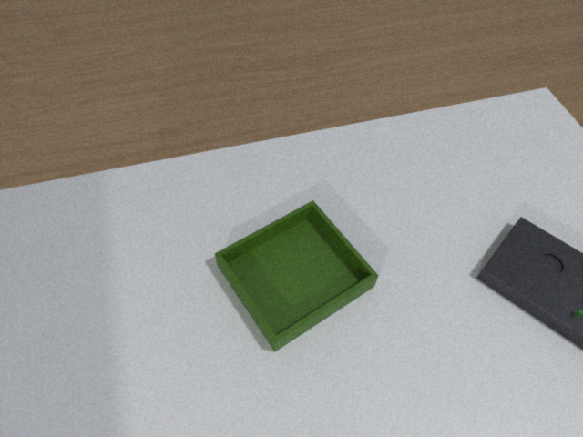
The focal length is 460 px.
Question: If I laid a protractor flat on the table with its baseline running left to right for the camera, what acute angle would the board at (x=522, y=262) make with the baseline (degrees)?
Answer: 41

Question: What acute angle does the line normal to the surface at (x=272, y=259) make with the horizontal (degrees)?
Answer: 90

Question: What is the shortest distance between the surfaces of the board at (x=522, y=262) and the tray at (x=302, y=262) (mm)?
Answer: 115

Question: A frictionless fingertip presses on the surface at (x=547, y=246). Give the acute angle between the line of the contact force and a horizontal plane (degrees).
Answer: 90

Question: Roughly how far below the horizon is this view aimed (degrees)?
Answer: 56

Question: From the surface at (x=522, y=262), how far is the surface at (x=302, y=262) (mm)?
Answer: 238

